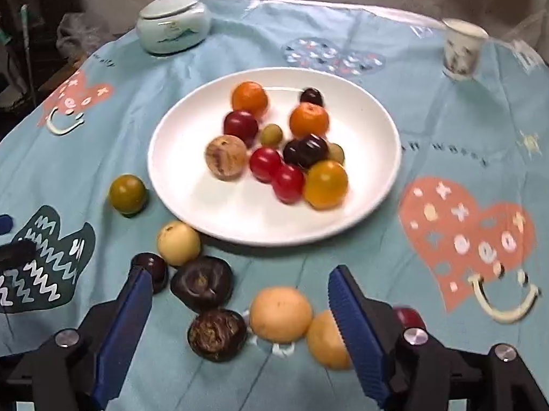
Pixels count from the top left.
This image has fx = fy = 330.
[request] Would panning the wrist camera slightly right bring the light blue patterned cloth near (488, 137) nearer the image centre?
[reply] yes
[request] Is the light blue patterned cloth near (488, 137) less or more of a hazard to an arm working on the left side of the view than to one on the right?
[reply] less
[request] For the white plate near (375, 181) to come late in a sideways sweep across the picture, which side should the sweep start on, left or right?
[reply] left
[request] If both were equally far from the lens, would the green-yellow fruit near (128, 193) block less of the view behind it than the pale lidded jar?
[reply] yes
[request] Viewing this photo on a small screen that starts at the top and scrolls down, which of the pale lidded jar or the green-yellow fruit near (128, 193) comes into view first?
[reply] the pale lidded jar
